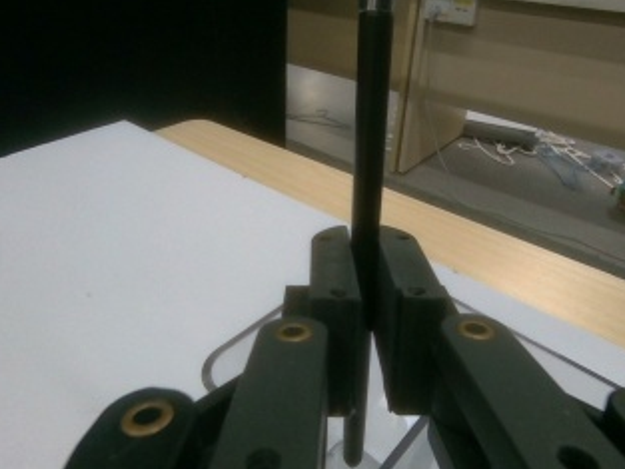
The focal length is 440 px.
(1) Tell me which of the spot at pixel (534, 436) and the thin black pen at pixel (370, 144) sits nearer to the lens.
Solution: The spot at pixel (534, 436).
(2) In this photo, does the spot at pixel (60, 390) lie less than 26 centimeters from the point the shot was taken from? True or false?
Solution: True.
(3) Which one is more in the foreground, the spot at pixel (206, 272) or the spot at pixel (600, 200)?
Solution: The spot at pixel (206, 272).
(4) distance from camera to the spot at pixel (142, 24), in centimetres?
Solution: 86.9 centimeters.
(5) For this image, determine the depth of the spot at pixel (546, 308). (Unit: centimetres)
Solution: 28.2 centimeters.
